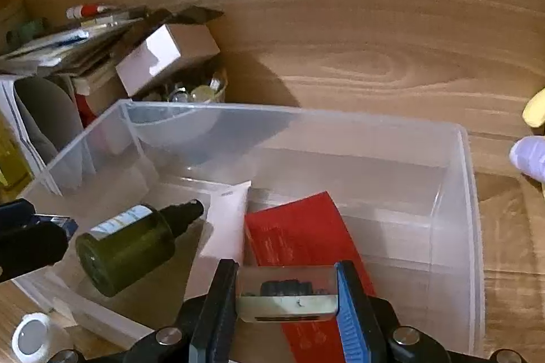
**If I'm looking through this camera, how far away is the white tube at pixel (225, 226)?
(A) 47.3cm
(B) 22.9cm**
(B)

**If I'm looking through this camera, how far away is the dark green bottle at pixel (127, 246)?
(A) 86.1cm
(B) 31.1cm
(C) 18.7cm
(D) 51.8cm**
(C)

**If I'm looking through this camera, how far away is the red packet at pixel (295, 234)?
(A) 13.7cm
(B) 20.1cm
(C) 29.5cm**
(B)

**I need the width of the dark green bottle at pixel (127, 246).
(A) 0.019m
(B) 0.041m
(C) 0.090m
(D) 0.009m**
(B)

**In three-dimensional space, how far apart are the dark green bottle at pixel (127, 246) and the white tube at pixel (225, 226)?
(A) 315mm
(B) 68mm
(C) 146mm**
(B)

